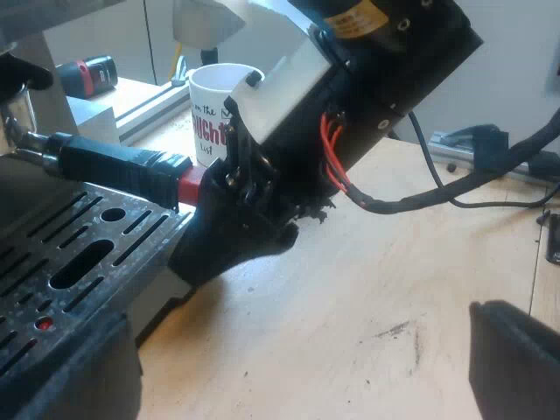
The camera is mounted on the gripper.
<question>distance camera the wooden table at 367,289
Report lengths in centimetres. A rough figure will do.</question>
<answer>about 45 cm</answer>
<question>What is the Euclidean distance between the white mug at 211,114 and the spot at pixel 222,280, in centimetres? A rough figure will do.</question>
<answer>about 20 cm</answer>
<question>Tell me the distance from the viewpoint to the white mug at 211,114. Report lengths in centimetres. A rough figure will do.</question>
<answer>about 55 cm</answer>
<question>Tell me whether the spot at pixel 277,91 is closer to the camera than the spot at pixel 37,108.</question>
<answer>yes</answer>
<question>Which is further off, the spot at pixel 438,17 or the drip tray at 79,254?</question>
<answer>the drip tray at 79,254</answer>
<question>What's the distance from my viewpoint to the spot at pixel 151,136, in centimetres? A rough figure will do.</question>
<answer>about 65 cm</answer>
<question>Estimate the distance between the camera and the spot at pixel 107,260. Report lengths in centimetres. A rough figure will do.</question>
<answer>about 38 cm</answer>
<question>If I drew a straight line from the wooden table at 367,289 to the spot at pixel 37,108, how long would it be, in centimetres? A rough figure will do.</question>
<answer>about 30 cm</answer>
